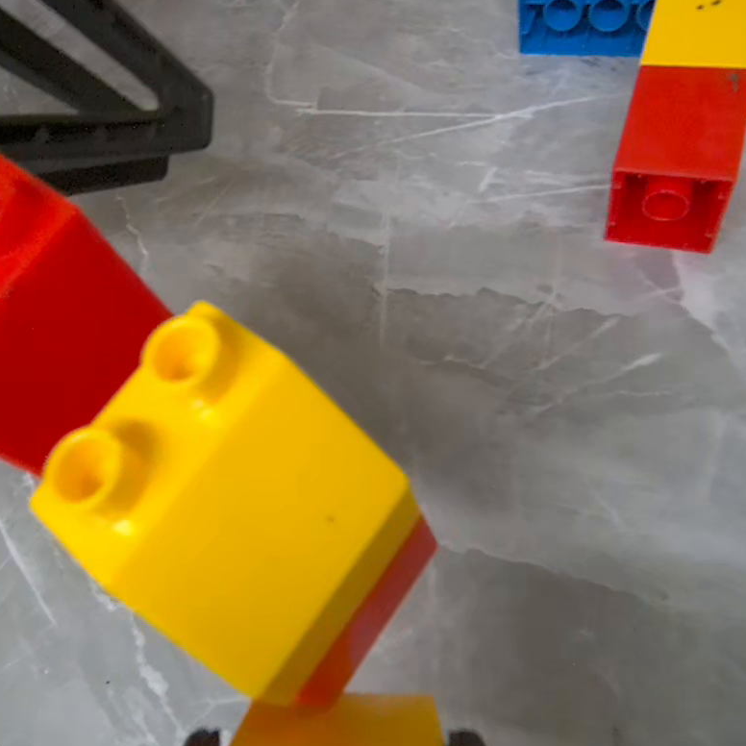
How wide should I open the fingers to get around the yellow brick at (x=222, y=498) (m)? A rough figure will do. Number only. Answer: 0.04
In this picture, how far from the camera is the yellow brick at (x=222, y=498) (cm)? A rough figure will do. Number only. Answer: 8
